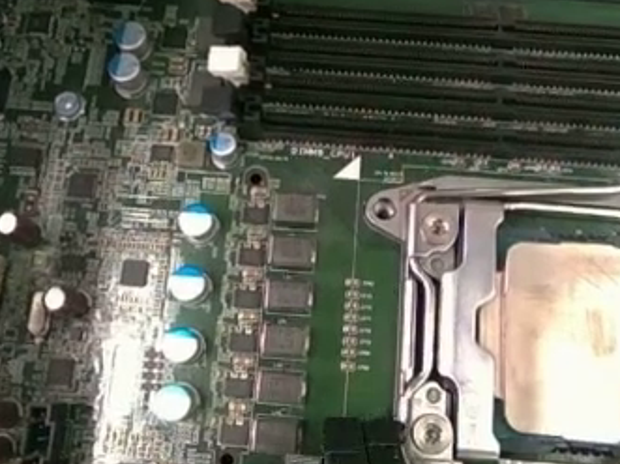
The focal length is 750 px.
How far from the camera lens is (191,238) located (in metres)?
0.174

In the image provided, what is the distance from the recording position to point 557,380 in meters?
0.167

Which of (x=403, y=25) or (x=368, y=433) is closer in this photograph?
(x=368, y=433)

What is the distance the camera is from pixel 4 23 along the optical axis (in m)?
0.193

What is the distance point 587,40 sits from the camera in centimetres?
18.9

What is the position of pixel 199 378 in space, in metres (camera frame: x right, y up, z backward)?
(-0.025, -0.033, -0.174)

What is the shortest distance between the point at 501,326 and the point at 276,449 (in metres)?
0.057

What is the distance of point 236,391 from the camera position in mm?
173

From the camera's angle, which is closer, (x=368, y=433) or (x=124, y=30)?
(x=368, y=433)

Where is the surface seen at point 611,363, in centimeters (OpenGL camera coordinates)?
(6.7, -2.9, -16.7)

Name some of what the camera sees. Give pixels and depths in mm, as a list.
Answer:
- green motherboard (94, 274): 179 mm
- cpu cover (454, 347): 170 mm

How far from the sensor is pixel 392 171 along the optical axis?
0.185 m

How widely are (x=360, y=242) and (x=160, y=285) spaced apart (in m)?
0.049

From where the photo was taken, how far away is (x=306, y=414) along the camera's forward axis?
0.173 meters

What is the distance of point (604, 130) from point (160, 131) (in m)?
0.112

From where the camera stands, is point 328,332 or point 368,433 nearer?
point 368,433

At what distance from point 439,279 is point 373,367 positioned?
0.025 metres

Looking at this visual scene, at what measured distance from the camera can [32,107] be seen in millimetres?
188
